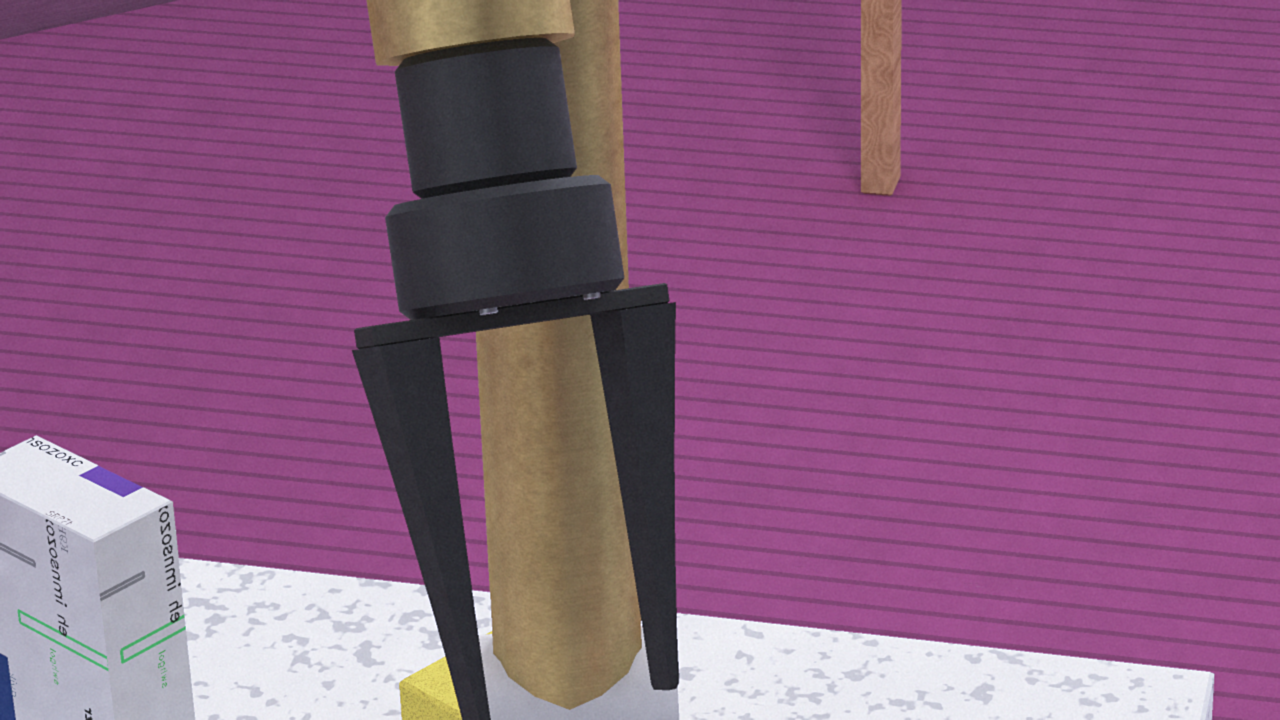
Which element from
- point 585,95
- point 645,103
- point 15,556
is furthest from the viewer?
point 645,103

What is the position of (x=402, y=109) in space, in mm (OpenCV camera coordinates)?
(-68, -72, 1005)

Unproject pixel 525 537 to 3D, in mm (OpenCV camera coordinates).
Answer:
(-43, 66, 1316)

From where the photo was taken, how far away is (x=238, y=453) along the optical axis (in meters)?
3.738

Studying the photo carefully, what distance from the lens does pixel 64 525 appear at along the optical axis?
4.783 feet

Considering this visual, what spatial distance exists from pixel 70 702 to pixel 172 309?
256.1 cm

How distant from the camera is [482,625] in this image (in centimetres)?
168.8

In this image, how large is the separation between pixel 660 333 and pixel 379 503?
262.8cm

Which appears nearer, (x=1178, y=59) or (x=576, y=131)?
(x=576, y=131)

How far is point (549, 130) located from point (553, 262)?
0.040m

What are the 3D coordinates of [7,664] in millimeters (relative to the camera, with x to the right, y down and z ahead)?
(-275, 133, 1531)

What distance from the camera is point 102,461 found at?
12.241ft

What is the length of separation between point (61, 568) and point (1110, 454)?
233.0 cm

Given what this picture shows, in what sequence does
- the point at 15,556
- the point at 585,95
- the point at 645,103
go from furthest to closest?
the point at 645,103 > the point at 15,556 > the point at 585,95

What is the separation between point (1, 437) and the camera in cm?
378.4

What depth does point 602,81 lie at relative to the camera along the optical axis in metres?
1.258

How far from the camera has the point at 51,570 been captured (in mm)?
1477

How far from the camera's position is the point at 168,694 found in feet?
4.945

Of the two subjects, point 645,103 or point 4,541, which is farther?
point 645,103

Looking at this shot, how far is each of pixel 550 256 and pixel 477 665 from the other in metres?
0.118

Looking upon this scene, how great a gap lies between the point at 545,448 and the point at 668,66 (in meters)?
3.356

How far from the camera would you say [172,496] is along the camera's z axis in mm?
3661

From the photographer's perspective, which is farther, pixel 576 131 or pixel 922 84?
pixel 922 84
